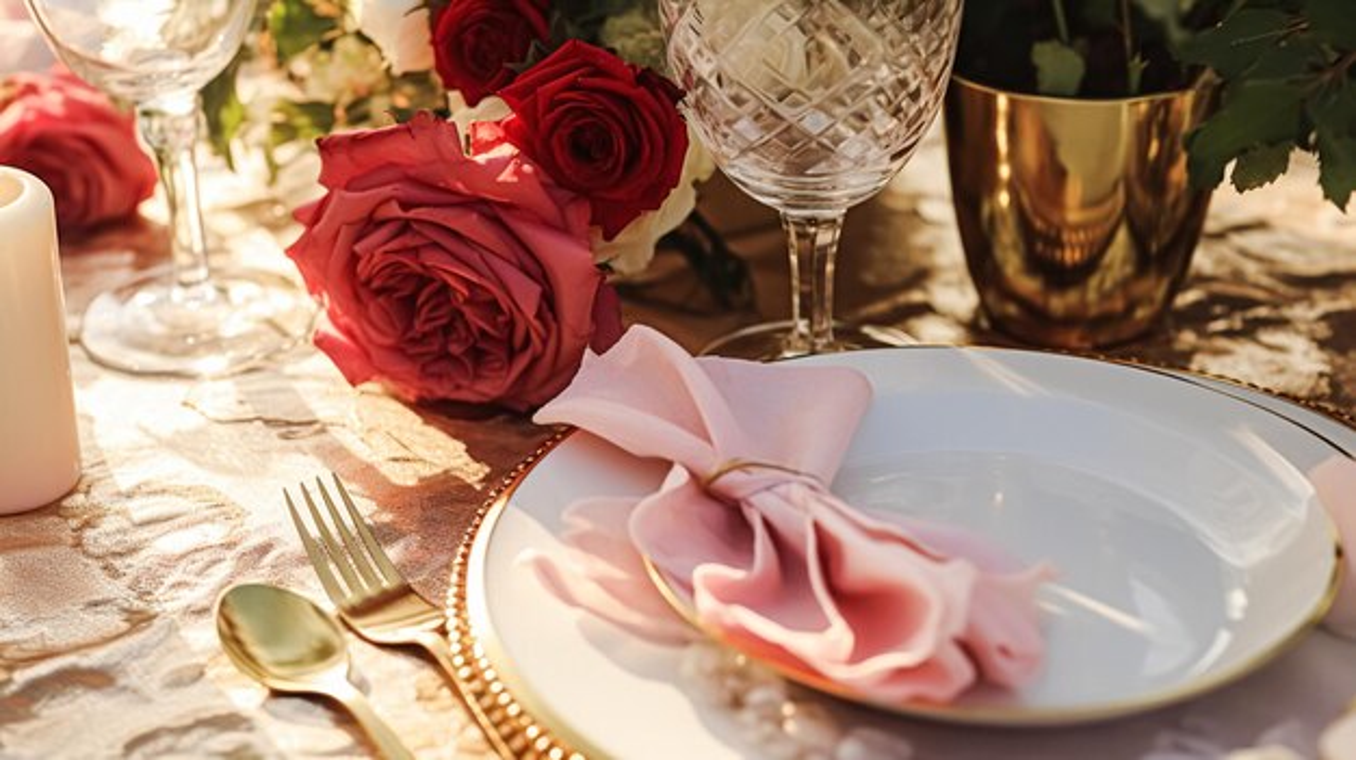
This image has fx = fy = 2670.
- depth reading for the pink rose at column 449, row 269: 95.1 centimetres
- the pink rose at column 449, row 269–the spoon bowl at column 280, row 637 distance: 17.5 centimetres
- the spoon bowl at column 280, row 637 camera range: 82.9 centimetres
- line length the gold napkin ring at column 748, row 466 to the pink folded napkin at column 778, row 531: 2.9 centimetres
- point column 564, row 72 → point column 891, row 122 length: 11.9 centimetres
